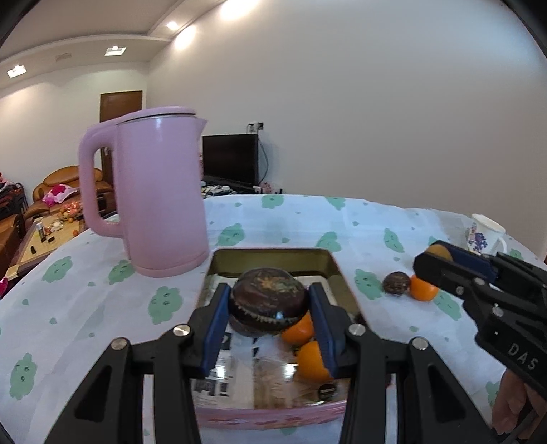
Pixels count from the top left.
* **estimated depth of the spot at x=398, y=150:** 116.2cm
* **distance camera to the spot at x=263, y=350:** 17.9cm
* **the spot at x=372, y=98-to-spot at x=111, y=205 depth gap:** 131.9cm
